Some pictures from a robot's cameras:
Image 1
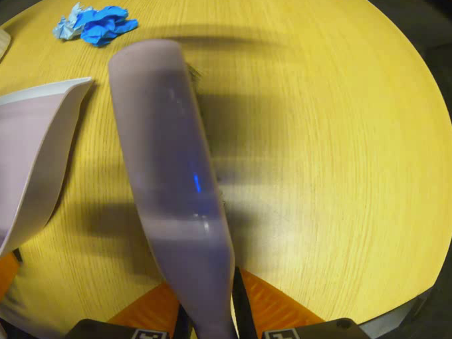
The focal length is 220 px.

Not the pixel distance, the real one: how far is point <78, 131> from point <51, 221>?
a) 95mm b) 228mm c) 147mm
a
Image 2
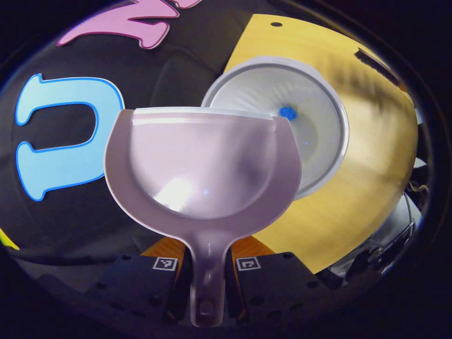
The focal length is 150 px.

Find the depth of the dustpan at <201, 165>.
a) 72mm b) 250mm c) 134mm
c
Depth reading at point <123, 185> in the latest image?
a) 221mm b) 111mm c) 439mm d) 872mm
b
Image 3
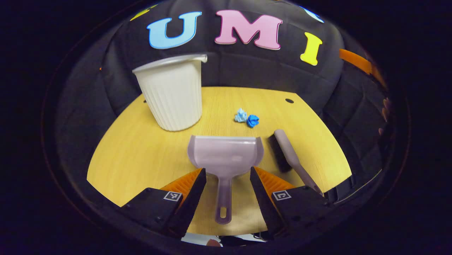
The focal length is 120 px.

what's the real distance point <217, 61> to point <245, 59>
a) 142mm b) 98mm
a
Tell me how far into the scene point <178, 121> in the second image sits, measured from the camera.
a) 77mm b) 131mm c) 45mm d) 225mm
b
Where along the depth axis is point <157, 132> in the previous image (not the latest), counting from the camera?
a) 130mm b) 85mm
a
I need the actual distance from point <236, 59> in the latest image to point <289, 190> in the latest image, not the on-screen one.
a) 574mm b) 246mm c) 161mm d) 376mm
a
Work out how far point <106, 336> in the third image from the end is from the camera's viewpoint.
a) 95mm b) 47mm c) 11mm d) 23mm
b
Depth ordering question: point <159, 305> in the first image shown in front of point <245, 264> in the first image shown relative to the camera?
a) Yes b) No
a
